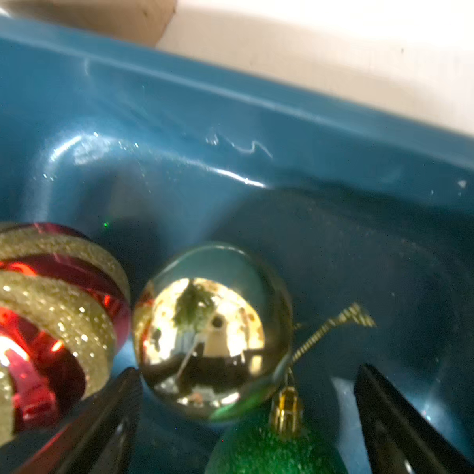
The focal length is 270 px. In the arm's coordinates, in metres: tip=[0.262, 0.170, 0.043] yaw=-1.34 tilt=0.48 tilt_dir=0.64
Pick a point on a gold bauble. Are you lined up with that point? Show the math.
Gold bauble: pixel (212, 331)
Spot straight below the gripper: (244, 383)
Offset right in the image: about -0.007 m
Offset up in the image: about 0.023 m
Image right, in the arm's axes = (cos(yaw), sin(yaw)) = (cos(-1.34), sin(-1.34)) = (0.229, -0.973)
Image up, in the arm's axes = (-sin(yaw), cos(yaw)) = (0.973, 0.229)
Move = offset right * image right + offset up * image up = -0.007 * (0.229, -0.973) + 0.023 * (0.973, 0.229) = (0.021, 0.012) m
Goal = tip + move = (0.262, 0.170) + (0.021, 0.012) = (0.283, 0.182) m
Length of the move = sqrt(0.021^2 + 0.012^2) = 0.024 m
Lined up (within 0.02 m)? 0.024 >= 0.02, so no
